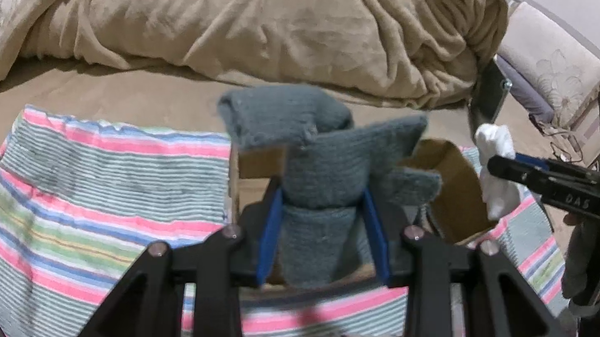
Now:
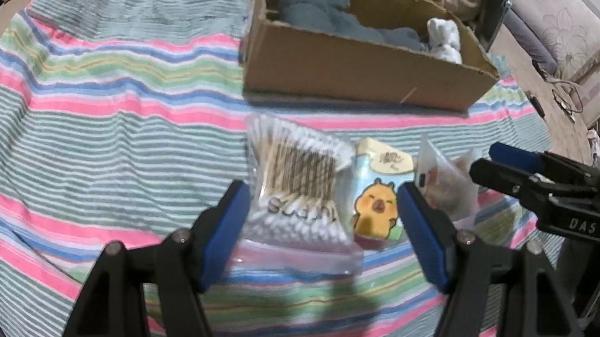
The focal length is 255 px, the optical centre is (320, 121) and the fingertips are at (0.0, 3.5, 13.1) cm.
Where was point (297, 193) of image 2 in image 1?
out of view
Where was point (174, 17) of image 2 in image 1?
[151, 186]
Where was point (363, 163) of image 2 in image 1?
out of view
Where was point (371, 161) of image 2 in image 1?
out of view
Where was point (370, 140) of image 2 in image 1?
out of view
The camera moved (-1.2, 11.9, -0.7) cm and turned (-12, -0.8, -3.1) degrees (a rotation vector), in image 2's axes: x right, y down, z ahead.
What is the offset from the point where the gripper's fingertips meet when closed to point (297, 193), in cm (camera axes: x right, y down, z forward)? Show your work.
Same point in image 1: out of view, so can't triangulate
Estimated depth ~ 12.8 cm
Right of the camera = (x - centre x) * depth / focal length = (297 - 320) * 12.8 / 255 = -1.2 cm
Down from the camera = (y - centre y) * depth / focal length = (193 - 121) * 12.8 / 255 = 3.6 cm
From the fingertips = (right, down, depth) - fingertips = (-1.2, 3.6, 12.8) - (0.0, 3.5, 13.1) = (-1.2, 0.1, -0.3) cm
Between the fingers? yes
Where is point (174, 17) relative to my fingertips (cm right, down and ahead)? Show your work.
Same point in image 1: (151, 186)
Lens distortion: too large to triangulate
Estimated depth ~ 21.7 cm
Right of the camera ~ -15.2 cm
Down from the camera ~ -10.8 cm
From the fingertips = (right, down, depth) - fingertips = (-15.2, -10.8, 21.7) - (0.0, 3.5, 13.1) = (-15.2, -14.3, 8.6) cm
Between the fingers? no
